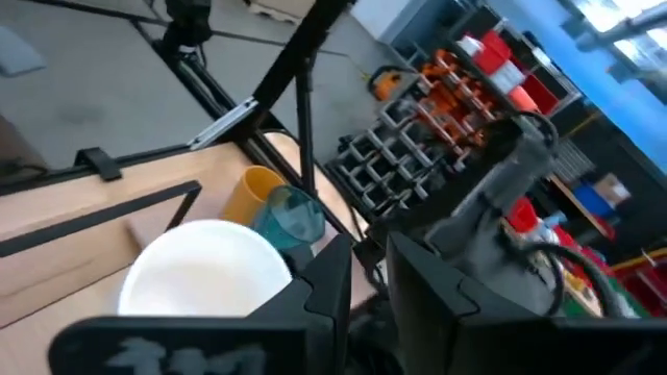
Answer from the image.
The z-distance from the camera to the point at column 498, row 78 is 1.87 m.
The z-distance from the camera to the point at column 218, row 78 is 2.43 m.
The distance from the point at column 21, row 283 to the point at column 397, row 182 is 2.01 m.
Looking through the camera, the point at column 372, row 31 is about 5.09 m away.
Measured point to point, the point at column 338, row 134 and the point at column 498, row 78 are 1.46 m apart.
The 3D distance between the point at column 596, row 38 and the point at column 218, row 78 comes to 3.93 m.
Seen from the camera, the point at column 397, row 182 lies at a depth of 2.21 m.
